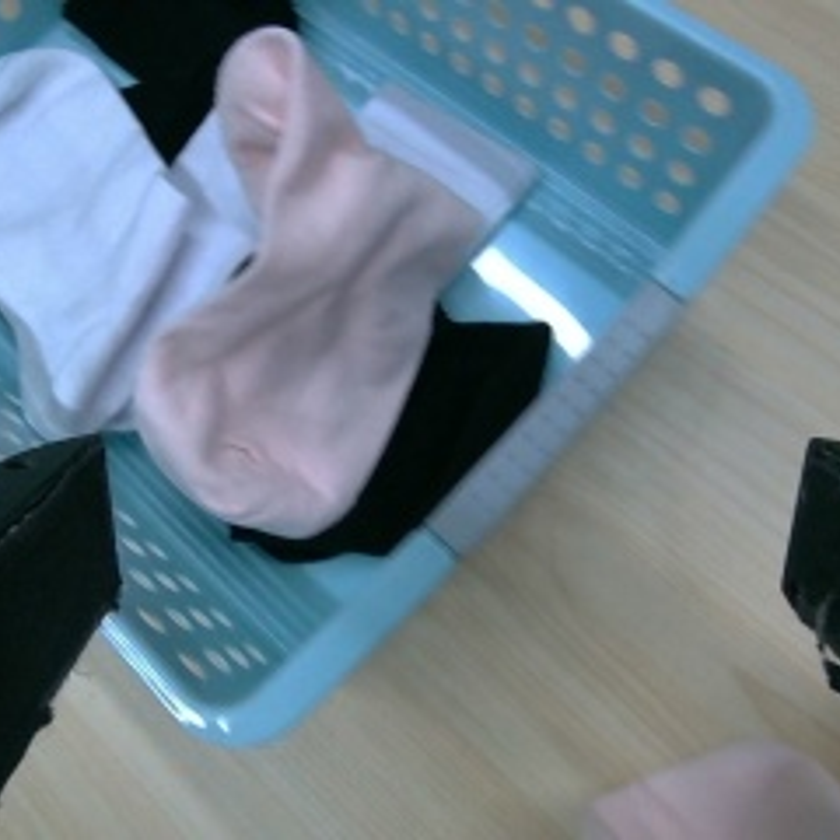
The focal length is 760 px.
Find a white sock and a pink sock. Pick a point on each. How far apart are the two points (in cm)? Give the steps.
White sock: pixel (71, 225), depth ≈ 27.4 cm
Pink sock: pixel (316, 330), depth ≈ 22.1 cm
Difference in the image plane ≈ 10.3 cm
Depth difference = 27.4 - 22.1 = 5.3 cm
Distance = √(difference in the image plane² + depth difference²) = √(10.3² + 5.3²) = 11.6 cm
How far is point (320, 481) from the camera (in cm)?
23.6
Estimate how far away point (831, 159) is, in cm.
27.0
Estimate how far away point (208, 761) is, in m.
0.237
